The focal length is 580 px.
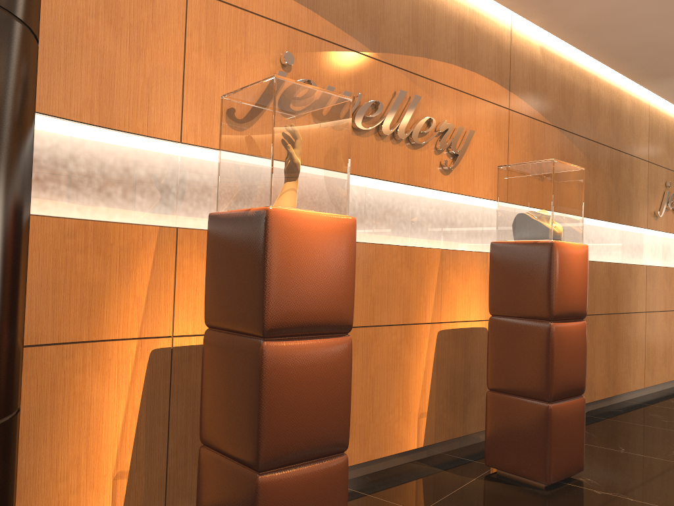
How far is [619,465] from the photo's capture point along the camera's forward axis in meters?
4.02

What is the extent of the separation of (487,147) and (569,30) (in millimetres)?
1335

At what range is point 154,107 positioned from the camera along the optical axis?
8.82 ft

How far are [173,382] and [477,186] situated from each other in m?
2.67

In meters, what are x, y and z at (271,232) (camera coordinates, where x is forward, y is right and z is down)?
(2.15, -0.24, -0.07)

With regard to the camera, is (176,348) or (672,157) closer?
(176,348)

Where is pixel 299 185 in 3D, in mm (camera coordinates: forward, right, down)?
(2271, -147, -263)

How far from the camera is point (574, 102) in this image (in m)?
5.35

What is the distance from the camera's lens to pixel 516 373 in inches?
144

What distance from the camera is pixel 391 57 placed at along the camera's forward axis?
3742 mm

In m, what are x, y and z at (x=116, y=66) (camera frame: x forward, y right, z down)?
(2.56, -0.97, -0.82)

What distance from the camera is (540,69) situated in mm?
4949

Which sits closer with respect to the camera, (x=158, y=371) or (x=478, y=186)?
(x=158, y=371)

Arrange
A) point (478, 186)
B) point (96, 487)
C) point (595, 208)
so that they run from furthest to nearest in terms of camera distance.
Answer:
point (595, 208), point (478, 186), point (96, 487)

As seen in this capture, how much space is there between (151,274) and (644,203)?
5652 millimetres

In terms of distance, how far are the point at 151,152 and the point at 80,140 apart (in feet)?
1.07

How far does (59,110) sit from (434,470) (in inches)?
118

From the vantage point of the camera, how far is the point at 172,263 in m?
2.75

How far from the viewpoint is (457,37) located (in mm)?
4192

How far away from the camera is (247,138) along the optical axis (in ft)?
7.62

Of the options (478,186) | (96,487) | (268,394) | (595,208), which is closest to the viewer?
(268,394)

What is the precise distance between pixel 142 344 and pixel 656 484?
3.23 m

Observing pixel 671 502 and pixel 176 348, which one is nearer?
pixel 176 348
